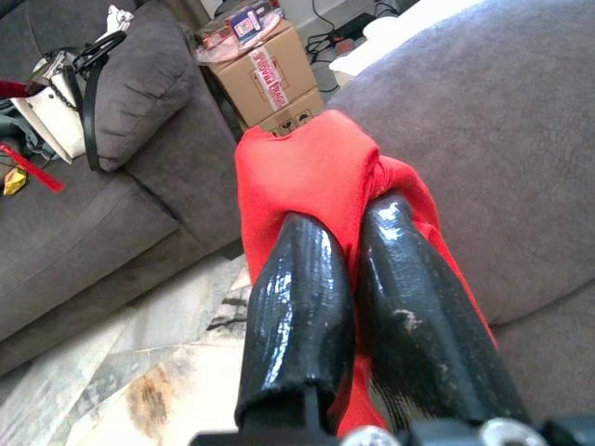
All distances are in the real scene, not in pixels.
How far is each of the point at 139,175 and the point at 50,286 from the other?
0.34 meters

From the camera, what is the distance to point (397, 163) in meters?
0.09

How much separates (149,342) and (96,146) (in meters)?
0.53

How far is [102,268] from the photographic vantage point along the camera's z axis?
2.814ft

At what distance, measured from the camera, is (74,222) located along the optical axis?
781 mm

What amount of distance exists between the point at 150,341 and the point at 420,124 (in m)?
0.93

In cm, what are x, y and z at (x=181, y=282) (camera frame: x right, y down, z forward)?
(-32.4, 17.6, 105.6)

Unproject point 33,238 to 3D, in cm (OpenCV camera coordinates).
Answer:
(-55.6, 4.0, 79.0)

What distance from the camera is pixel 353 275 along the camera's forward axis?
66 mm

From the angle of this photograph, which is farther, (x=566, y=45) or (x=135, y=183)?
(x=135, y=183)

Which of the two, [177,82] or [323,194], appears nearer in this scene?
[323,194]

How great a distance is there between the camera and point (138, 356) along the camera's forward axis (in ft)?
3.13

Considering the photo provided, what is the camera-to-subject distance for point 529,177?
24.4cm

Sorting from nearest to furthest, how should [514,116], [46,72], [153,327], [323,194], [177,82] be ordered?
[323,194] → [514,116] → [177,82] → [46,72] → [153,327]

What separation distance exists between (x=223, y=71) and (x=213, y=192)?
0.29 meters

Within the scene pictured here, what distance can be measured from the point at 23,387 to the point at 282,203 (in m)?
1.32

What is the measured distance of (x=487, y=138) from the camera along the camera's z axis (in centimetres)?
25.2

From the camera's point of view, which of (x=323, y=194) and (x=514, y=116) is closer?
(x=323, y=194)

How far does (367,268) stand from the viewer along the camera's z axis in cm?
6.3

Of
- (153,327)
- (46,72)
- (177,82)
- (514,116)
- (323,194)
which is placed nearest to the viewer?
(323,194)

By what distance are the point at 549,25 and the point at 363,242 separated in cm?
30.4

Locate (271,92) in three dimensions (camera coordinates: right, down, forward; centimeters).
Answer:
(-6.4, -31.7, 94.4)

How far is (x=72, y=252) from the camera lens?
807 mm
